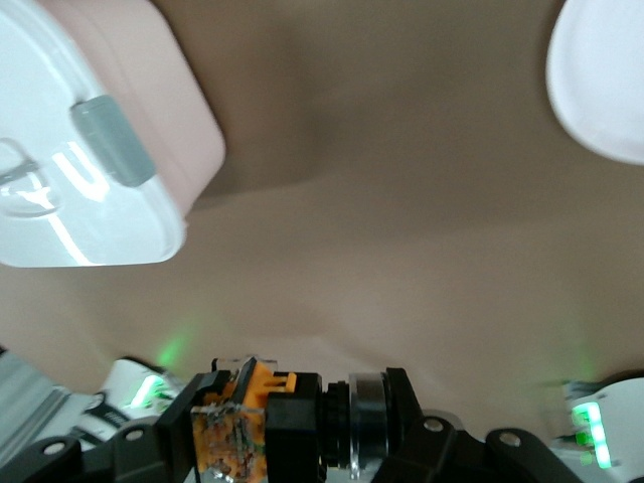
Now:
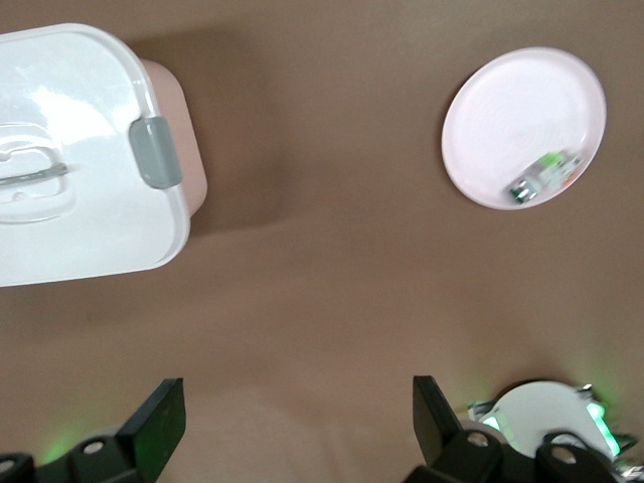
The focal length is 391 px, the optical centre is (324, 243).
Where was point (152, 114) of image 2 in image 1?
[91, 93]
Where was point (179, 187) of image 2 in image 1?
[155, 180]
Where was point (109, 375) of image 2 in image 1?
[187, 311]
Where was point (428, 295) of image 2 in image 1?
[516, 266]
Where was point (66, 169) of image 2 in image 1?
[37, 164]
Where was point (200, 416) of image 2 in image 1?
[272, 350]
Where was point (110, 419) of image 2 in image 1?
[198, 342]
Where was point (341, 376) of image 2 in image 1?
[407, 336]
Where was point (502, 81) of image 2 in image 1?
out of view
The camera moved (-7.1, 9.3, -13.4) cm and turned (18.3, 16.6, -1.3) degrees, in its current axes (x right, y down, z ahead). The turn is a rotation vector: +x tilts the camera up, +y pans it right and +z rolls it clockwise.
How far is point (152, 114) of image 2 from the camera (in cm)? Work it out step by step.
Match in image 1: (91, 93)
Lens distortion: small
Corrected for the turn = (91, 93) rotated by (-18.3, -16.6, 1.3) degrees = (-68, 199)
Shift in x = -68 − 152 = -220 px
Pixels from centre = -68 − 324 = -392 px
Depth = (focal length × move right − pixels from centre × move ahead) ÷ shift = (391 × (-7.1) − (-392) × (-13.4)) ÷ (-220) = (-2776.1 − 5252.8) ÷ (-220) = -8028.9 ÷ (-220) = 36.5 cm
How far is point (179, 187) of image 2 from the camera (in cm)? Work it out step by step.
Match in image 1: (155, 180)
Lens distortion: small
Corrected for the turn = (155, 180) rotated by (-18.3, -16.6, 1.3) degrees = (-3, 301)
Shift in x = -3 − 179 = -182 px
Pixels from centre = -3 − 324 = -327 px
Depth = (focal length × move right − pixels from centre × move ahead) ÷ shift = (391 × (-7.1) − (-327) × (-13.4)) ÷ (-182) = (-2776.1 − 4381.8) ÷ (-182) = -7157.9 ÷ (-182) = 39.3 cm
